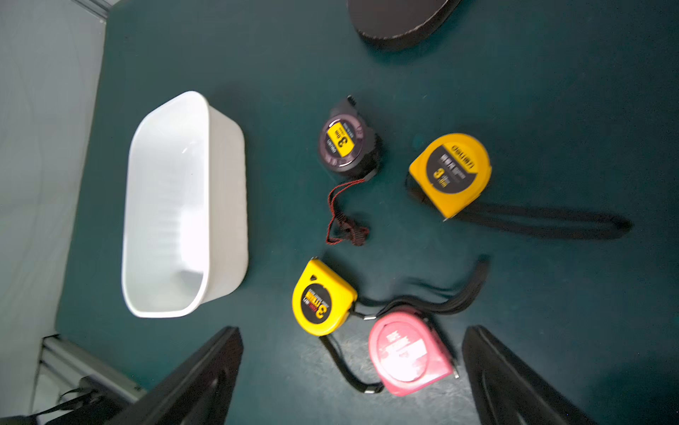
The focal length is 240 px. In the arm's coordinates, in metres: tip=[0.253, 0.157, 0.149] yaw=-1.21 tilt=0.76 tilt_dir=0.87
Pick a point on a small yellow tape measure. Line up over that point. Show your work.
Small yellow tape measure: at (451, 169)
Going straight down, the gripper lands at: (411, 292)
Error right in the image ≈ 0.042 m
Error up in the image ≈ 0.100 m
Image right, in the arm's axes = (cos(yaw), sin(yaw)) = (cos(-1.21), sin(-1.21)) = (0.353, -0.936)
Image up, in the arm's axes = (-sin(yaw), cos(yaw)) = (0.936, 0.353)
Move = error right * image right + error up * image up = 0.042 * (0.353, -0.936) + 0.100 * (0.936, 0.353) = (0.108, -0.004) m
Goal = tip + move = (0.253, 0.157) + (0.108, -0.004) = (0.361, 0.153) m
Length of the move = sqrt(0.108^2 + (-0.004)^2) = 0.108 m
Lined up before moving (within 0.02 m)? 0.108 >= 0.02, so no
